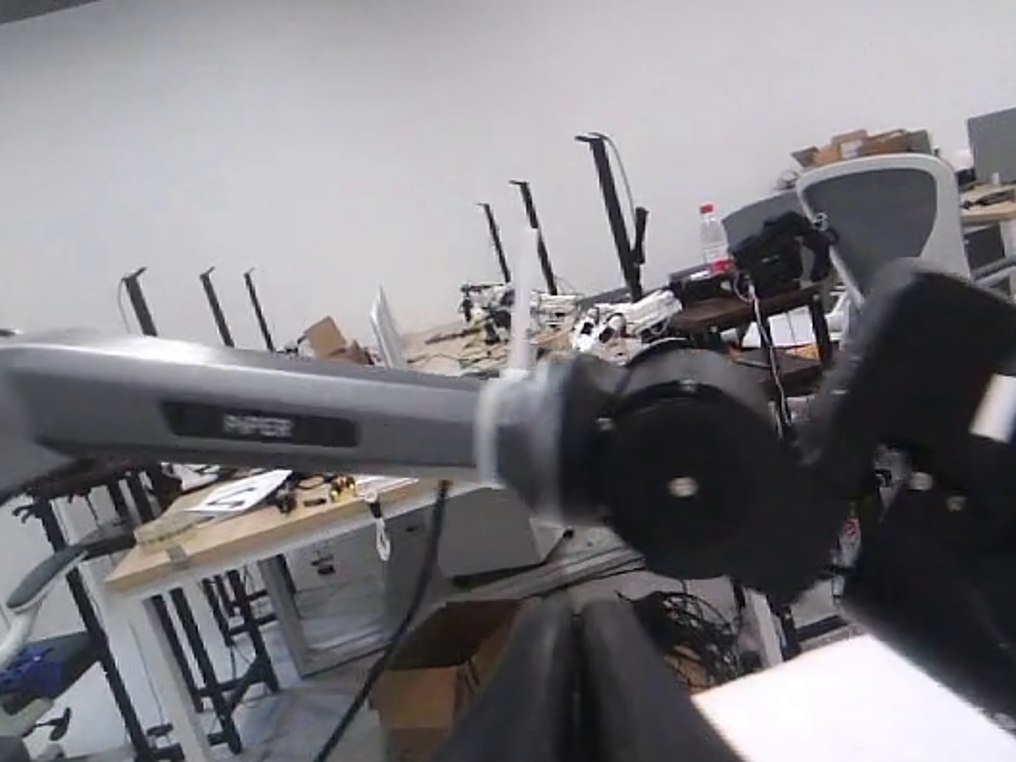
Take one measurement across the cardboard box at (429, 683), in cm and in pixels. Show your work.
Actual size ≈ 42.5 cm
Edges: (389, 736), (491, 601)
Size in pixels = √((491 - 389)² + (736 - 601)²) = 169 px
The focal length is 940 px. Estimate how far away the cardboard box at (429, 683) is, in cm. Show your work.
Depth = focal length × actual size / size in pixels = 940 × 42.5 / 169 = 236.4 cm
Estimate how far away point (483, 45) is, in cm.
454.9
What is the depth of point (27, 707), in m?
2.352
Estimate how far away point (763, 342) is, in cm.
225.0
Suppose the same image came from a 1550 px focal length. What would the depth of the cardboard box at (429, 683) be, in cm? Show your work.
Depth = focal length × actual size / size in pixels = 1550 × 42.5 / 169 = 389.8 cm
